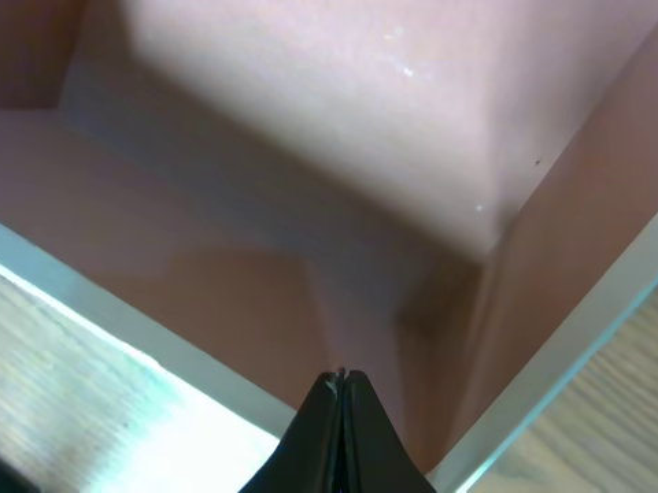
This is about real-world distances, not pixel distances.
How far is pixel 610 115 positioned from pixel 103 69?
0.184m

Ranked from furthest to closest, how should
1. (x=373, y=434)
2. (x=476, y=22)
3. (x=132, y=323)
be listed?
1. (x=476, y=22)
2. (x=132, y=323)
3. (x=373, y=434)

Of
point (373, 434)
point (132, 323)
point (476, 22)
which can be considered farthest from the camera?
point (476, 22)

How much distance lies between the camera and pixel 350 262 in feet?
0.579

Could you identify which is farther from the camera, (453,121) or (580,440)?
(580,440)

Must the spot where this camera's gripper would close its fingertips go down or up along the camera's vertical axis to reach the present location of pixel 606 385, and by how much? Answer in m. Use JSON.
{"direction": "down", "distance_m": 0.020}

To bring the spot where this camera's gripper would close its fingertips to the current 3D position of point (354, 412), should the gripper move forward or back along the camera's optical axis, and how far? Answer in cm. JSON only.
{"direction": "back", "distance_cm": 2.3}

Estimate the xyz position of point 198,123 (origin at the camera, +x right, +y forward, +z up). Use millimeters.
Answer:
(-52, 176, 48)

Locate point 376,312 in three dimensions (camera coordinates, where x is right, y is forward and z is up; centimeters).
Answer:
(1.9, 17.6, -2.6)

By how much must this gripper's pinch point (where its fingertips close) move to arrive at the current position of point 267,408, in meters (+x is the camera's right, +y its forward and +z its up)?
(-0.015, 0.003, -0.001)

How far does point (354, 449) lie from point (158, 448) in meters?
0.213

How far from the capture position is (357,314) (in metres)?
0.165

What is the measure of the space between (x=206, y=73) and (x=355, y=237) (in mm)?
85

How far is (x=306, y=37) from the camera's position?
158 millimetres

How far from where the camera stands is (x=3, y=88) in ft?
0.519

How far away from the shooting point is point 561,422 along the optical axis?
0.587ft

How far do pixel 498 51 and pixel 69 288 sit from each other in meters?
0.144

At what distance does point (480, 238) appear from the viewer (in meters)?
0.163

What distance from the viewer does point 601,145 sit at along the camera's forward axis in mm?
122

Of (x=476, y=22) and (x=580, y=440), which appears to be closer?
(x=476, y=22)

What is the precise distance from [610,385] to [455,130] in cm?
11.6

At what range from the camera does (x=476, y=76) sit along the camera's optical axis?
0.149 metres

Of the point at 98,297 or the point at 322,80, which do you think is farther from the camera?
the point at 322,80

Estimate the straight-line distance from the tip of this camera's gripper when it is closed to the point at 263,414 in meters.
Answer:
0.017

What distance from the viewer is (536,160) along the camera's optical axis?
152mm

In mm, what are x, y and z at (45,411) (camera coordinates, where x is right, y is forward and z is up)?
(-157, 249, -92)

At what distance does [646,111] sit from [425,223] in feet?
0.252
